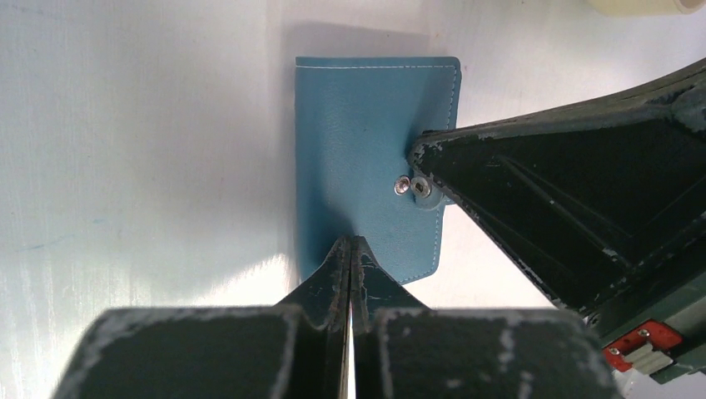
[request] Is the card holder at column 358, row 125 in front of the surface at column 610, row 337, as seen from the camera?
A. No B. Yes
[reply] A
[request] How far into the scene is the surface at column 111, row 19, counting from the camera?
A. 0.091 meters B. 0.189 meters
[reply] A
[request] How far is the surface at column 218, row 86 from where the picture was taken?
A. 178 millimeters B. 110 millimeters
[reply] B
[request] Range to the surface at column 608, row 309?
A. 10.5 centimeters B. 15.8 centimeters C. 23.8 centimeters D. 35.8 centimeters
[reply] A
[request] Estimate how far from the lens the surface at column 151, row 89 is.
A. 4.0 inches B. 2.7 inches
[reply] A
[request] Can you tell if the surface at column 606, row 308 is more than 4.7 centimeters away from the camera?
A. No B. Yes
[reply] B
